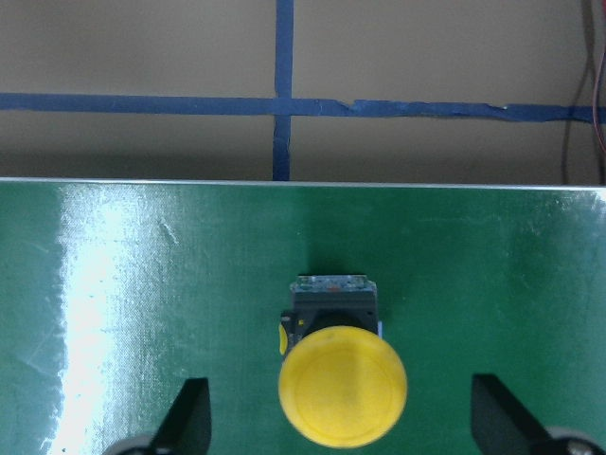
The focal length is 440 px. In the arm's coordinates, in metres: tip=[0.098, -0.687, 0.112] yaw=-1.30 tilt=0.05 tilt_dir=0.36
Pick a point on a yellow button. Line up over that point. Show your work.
Yellow button: pixel (344, 388)
Going straight down, the gripper lands at: (337, 386)
Offset right in the picture ≈ 0.001 m
Offset up in the picture ≈ 0.005 m
Picture right, in the arm's axes = (cos(yaw), sin(yaw)) = (cos(-1.30), sin(-1.30)) = (0.267, -0.964)
Picture up, in the arm's axes = (-sin(yaw), cos(yaw)) = (0.964, 0.267)
Move = offset right × picture right + offset up × picture up = 0.001 × (0.267, -0.964) + 0.005 × (0.964, 0.267) = (0.005, 0.000) m
Goal = tip + move = (0.098, -0.687) + (0.005, 0.000) = (0.103, -0.687) m
Length of the move = √(0.005² + 0.000²) = 0.005 m
Already lined up (within 0.02 m)? 0.005 < 0.02, so yes
